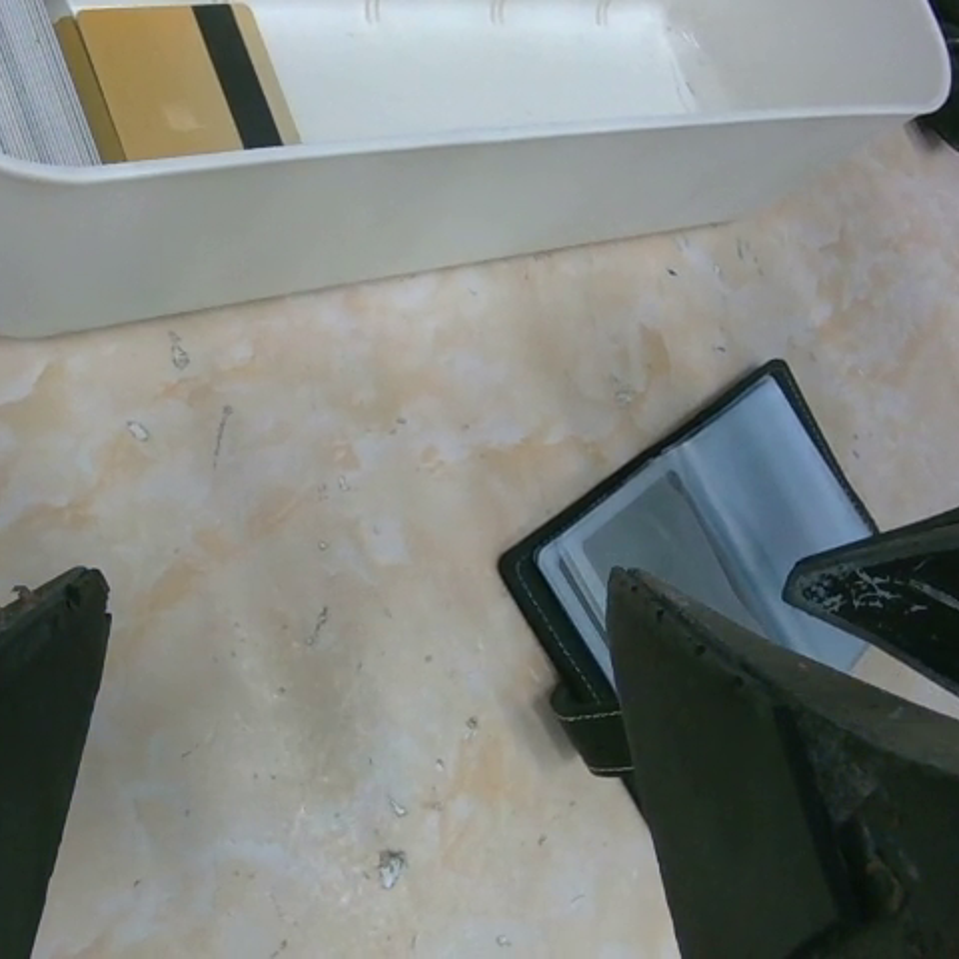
<question>The black card holder at 584,698 — depth?</question>
<answer>25.1 centimeters</answer>
<question>Measure the sideways offset of the black card holder at 584,698 from the jaws.</question>
<answer>Right: 6.7 centimeters</answer>
